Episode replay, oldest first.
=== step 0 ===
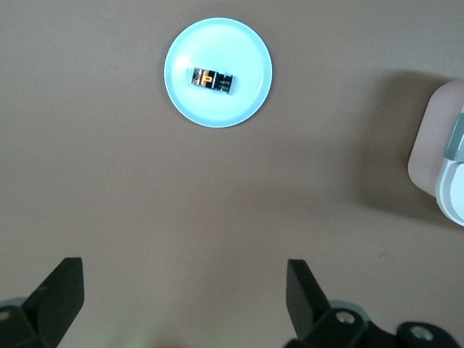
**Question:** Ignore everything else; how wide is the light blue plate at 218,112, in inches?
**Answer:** Approximately 7.3 inches.

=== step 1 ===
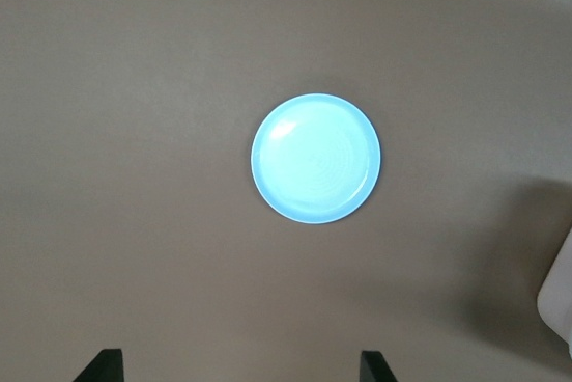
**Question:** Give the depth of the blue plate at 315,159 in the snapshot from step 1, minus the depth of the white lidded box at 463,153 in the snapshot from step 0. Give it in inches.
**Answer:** 5.0 inches.

